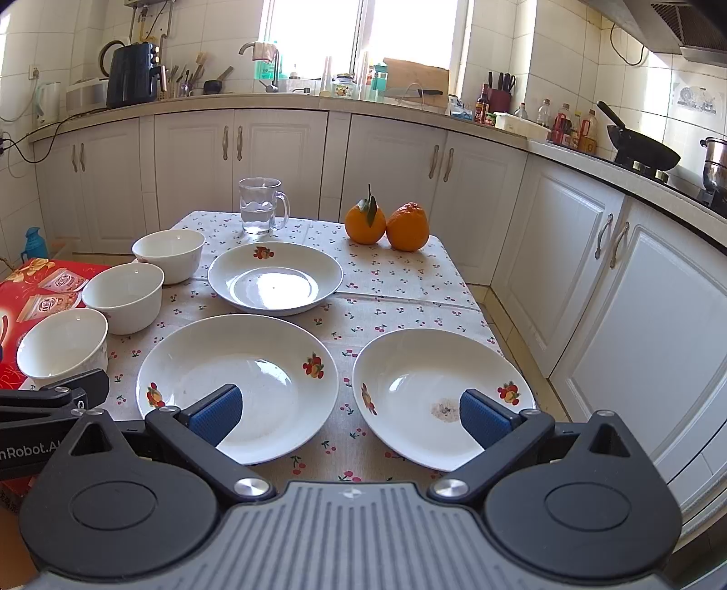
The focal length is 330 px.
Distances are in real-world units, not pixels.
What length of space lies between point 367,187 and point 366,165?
3.54 inches

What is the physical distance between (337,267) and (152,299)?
0.820 ft

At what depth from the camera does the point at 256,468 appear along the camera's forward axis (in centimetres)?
23.7

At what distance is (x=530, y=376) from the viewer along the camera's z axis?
113.5 centimetres

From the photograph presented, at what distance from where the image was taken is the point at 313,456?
10.07 inches

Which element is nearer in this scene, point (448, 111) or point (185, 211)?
point (185, 211)

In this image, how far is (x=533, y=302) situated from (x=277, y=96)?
124.4cm

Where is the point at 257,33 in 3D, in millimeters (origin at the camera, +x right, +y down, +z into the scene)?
(-494, -1455, 1260)

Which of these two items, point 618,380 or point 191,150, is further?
point 191,150

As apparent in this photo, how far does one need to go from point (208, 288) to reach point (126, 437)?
39.6 cm

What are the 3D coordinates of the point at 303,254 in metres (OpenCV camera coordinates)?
(-0.075, -0.088, 0.507)

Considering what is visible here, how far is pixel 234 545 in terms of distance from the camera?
1.58 inches

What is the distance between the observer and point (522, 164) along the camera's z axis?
121.6 centimetres

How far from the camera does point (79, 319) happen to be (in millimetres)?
276

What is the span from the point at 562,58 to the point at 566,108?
0.980 ft

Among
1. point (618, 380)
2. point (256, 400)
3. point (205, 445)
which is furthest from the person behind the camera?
point (618, 380)

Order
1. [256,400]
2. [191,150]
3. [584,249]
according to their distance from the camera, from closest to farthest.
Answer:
[256,400] → [584,249] → [191,150]

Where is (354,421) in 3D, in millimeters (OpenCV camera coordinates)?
(2, 98, 293)

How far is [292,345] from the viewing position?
0.34m

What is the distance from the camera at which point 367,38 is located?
1.36 m

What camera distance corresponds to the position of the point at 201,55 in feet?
4.08

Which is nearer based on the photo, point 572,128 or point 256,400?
point 256,400

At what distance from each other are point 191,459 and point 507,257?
1552 mm
